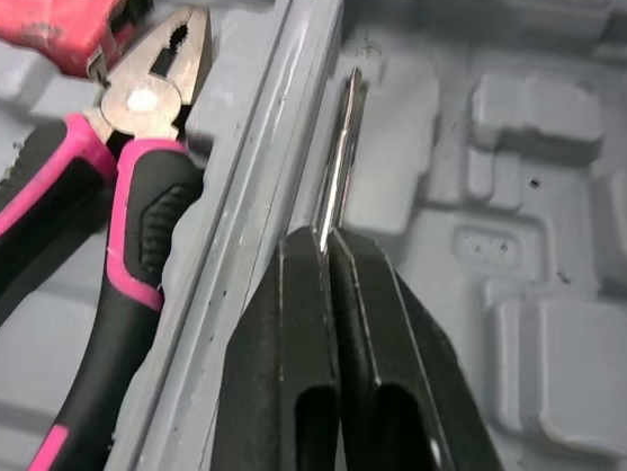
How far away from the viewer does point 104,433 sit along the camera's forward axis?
0.271 feet

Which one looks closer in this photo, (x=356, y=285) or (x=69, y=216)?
(x=356, y=285)

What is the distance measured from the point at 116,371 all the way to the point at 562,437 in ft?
0.298

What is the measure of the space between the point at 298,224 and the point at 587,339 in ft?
0.235

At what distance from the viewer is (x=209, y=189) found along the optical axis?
0.104 m

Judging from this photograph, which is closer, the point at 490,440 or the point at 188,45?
the point at 490,440

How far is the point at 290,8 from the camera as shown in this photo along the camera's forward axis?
13.8 cm

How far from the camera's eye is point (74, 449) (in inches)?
3.14

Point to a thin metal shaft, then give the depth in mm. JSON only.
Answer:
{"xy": [337, 158], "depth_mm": 119}

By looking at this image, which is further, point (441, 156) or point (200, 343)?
point (441, 156)

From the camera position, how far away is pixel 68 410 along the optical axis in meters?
0.082

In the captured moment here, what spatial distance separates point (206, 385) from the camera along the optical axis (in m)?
0.086

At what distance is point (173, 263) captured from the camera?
9.6cm

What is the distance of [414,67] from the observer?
14.2 centimetres

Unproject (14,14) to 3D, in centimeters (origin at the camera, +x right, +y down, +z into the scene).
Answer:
(-8.9, -6.6, 13.0)

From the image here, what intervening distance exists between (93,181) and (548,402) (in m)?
0.120

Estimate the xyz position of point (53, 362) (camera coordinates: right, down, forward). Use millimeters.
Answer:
(-60, 29, 101)

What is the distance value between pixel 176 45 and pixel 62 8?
36 mm
